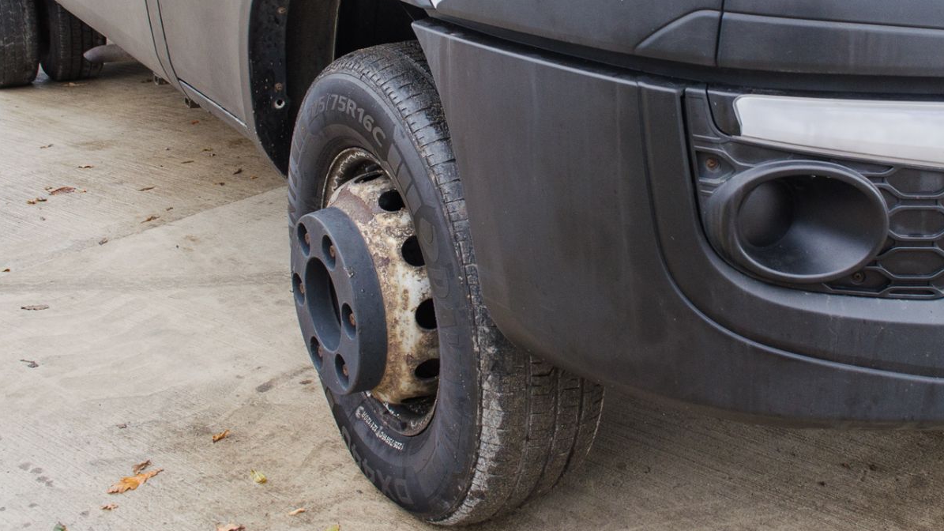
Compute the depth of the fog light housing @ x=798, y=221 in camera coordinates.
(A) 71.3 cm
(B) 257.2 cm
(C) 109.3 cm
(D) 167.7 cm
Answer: (D)
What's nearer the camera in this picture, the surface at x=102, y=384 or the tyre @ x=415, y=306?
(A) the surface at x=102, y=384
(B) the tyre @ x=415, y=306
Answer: (B)
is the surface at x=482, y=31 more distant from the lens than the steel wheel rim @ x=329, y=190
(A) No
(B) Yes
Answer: (A)
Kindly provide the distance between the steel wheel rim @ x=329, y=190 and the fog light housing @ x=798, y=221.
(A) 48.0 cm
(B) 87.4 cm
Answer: (B)
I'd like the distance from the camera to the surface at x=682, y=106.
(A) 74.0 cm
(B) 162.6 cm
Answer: (B)
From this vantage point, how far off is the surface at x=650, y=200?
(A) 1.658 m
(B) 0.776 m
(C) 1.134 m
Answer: (A)
